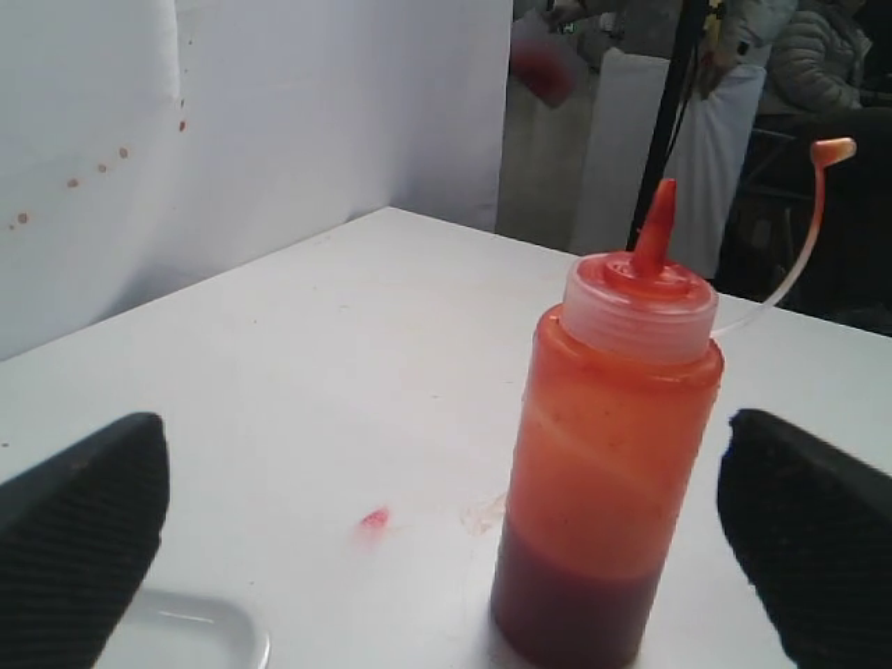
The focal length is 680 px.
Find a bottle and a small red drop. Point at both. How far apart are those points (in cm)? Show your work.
Bottle: at (609, 459), depth ≈ 25.4 cm
Small red drop: at (372, 521), depth ≈ 37.9 cm
Offset across the image ≈ 11.8 cm
Depth offset = 37.9 − 25.4 = 12.5 cm
Straight-line distance = √(offset across the image² + depth offset²) = √(11.8² + 12.5²) = 17.2 cm
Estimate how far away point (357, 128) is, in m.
0.75
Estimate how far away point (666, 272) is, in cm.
25.6
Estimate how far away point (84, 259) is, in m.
0.54
